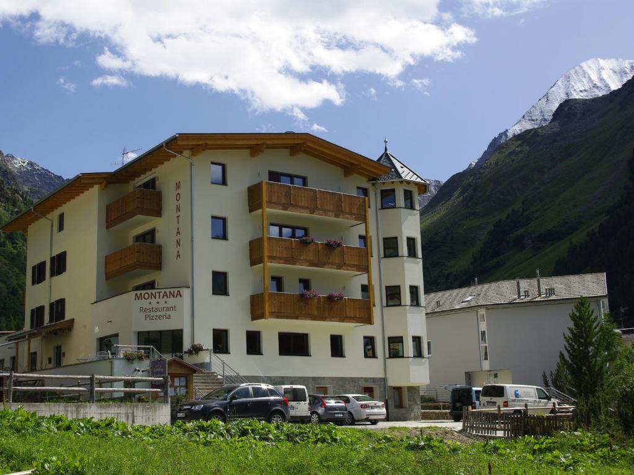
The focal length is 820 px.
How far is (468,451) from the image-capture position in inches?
778

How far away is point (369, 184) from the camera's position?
50.4 m

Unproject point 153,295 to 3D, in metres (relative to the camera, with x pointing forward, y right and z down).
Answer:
(41.19, -8.17, 2.88)

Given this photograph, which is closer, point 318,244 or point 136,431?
point 136,431

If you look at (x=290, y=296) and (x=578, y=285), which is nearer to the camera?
(x=290, y=296)

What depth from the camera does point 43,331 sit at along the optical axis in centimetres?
4763

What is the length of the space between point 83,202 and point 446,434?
27.3 metres

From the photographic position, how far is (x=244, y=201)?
145 feet

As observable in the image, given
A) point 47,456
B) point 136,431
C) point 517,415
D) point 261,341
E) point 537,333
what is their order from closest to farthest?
1. point 47,456
2. point 136,431
3. point 517,415
4. point 261,341
5. point 537,333

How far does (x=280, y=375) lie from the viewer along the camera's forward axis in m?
43.1

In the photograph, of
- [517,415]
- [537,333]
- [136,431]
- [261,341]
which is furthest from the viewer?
[537,333]

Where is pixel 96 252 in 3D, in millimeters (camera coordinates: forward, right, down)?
(46161, -12364, 855)

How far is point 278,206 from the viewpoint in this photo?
1730 inches

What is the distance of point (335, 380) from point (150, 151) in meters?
16.0

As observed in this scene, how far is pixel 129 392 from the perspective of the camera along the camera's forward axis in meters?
25.9

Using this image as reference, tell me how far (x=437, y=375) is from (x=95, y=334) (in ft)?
108

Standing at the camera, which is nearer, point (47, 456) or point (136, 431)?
point (47, 456)

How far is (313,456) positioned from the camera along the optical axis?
17.0 m

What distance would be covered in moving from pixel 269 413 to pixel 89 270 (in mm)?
20035

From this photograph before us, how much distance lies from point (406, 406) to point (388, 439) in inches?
1052

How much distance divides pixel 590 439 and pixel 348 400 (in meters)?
16.5

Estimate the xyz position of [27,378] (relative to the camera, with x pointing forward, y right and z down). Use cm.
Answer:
(2322, -817, 398)

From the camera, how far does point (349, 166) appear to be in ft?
160
